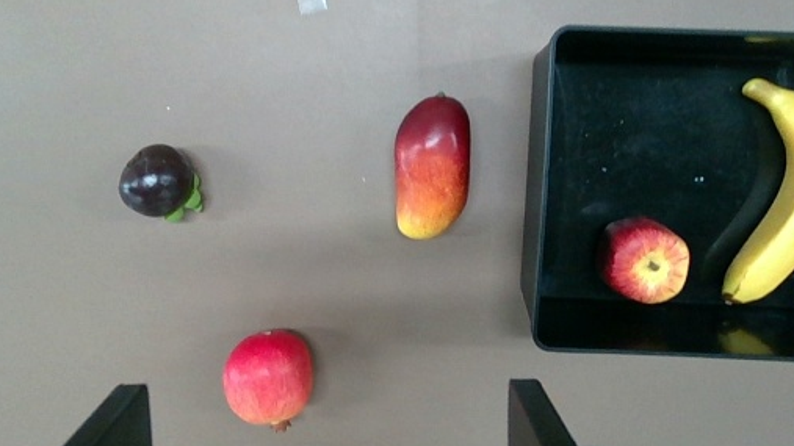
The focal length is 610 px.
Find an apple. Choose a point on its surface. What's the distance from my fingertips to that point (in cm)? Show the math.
Where the fingertips would meet: pixel (333, 395), depth ≈ 16.4 cm
Apple: pixel (642, 260), depth ≈ 47.6 cm
Ahead = object depth − fingertip depth = 47.6 − 16.4 = 31.2 cm
Right of the fingertips ≈ 22.4 cm
Down from the fingertips ≈ 1.2 cm
Straight-line distance = √(ahead² + right² + down²) = √(31.2² + 22.4² + 1.2²) = 38.4 cm
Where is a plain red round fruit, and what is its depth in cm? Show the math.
Pixel: (267, 370)
Edges: (267, 330), (267, 424)
Size in pixels = 424 − 330 = 94 px
Real size ≈ 7.7 cm
Depth = focal length × real size ÷ size in pixels = 610 × 7.7 ÷ 94 = 50.0 cm
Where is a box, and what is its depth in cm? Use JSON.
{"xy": [646, 129], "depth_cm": 52.6}
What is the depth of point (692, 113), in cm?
52.2
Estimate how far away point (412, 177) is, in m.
0.488
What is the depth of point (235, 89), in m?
0.538
